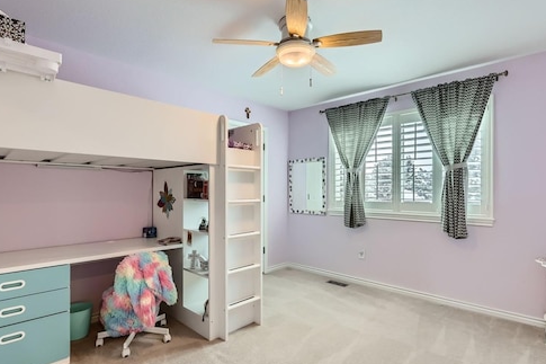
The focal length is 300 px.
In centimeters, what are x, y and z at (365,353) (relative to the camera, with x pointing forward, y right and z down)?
(226, 71, 131)

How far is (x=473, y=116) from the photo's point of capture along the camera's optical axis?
304 cm

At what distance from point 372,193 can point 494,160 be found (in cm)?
134

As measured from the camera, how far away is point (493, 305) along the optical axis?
297 centimetres

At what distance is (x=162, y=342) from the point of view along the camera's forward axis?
2422 millimetres

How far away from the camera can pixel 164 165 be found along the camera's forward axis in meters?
2.86

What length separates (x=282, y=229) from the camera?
15.9 feet

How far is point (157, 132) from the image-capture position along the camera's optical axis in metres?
2.24

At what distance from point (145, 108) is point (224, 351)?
6.22ft

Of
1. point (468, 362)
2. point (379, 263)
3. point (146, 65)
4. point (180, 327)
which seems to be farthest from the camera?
point (379, 263)

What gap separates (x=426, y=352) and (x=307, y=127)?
10.8ft

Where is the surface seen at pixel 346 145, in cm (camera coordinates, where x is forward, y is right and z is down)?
(412, 99, -48)

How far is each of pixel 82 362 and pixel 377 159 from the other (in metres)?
3.57

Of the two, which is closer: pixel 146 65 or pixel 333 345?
pixel 333 345

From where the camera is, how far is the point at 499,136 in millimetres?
2993

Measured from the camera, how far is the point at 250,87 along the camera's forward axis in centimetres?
379

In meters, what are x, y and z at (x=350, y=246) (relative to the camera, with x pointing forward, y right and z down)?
(4.12, 1.07, 0.89)

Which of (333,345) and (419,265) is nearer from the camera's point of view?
(333,345)

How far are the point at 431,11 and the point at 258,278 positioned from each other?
8.26 ft

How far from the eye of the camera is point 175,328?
2.67 metres

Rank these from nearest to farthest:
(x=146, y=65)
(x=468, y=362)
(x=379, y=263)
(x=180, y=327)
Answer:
(x=468, y=362)
(x=180, y=327)
(x=146, y=65)
(x=379, y=263)

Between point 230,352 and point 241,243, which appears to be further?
point 241,243

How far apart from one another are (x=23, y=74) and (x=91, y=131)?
43 centimetres
